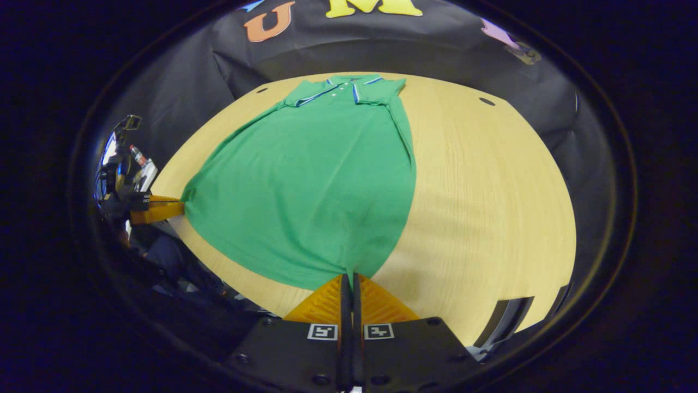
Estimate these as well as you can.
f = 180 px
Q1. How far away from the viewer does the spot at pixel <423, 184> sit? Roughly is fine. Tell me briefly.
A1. Around 7 inches.

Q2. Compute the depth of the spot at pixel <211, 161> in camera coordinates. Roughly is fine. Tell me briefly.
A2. Approximately 11 inches.

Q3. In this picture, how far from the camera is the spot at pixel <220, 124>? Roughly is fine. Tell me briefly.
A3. Its depth is about 16 inches.

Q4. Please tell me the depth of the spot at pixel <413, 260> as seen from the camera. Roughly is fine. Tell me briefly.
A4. Roughly 6 inches from the viewpoint.

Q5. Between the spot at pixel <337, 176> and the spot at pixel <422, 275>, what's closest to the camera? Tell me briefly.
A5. The spot at pixel <422, 275> is nearer the lens.

